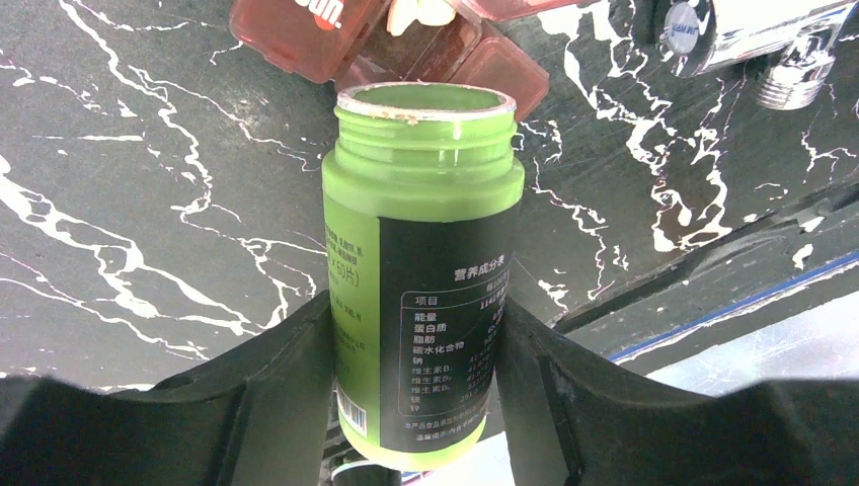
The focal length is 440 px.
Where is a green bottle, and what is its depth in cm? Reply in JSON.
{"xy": [421, 169], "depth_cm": 8.7}
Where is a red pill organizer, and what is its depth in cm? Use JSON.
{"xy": [323, 37], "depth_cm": 11.2}
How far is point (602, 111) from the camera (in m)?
0.170
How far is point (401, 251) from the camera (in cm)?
9.3
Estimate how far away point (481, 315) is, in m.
0.107
